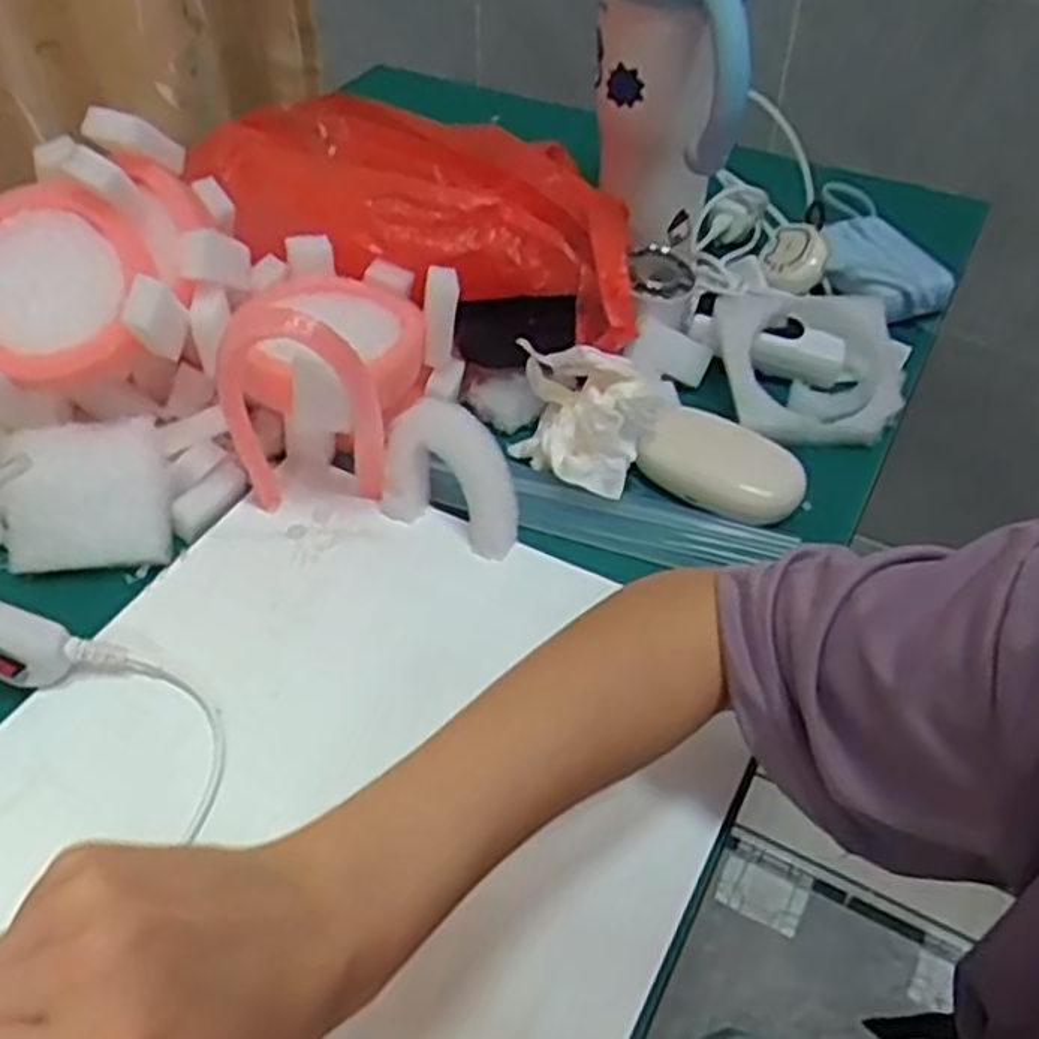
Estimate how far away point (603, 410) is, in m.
0.510
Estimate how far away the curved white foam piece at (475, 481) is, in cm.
50.6
